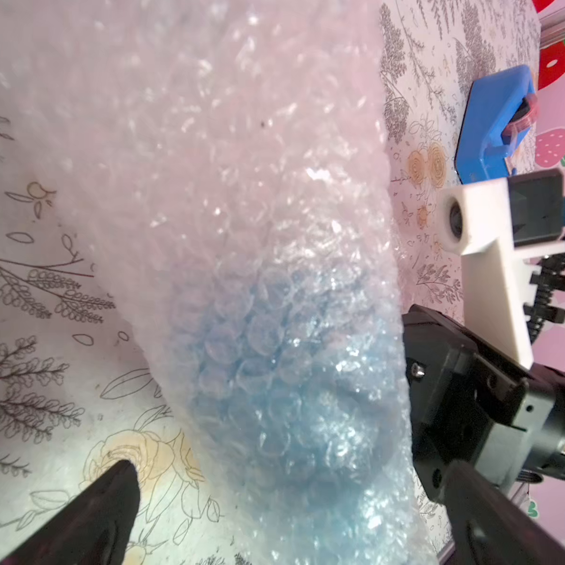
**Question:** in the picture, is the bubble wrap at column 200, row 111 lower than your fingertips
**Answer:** No.

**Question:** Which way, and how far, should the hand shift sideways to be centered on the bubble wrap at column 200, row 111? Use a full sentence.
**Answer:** The off-center distance of the bubble wrap at column 200, row 111 from the gripper centerline is 19 mm left.

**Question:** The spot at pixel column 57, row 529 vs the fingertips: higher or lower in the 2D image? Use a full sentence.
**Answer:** In the 2D image, the spot at pixel column 57, row 529 appears lower than the fingertips.

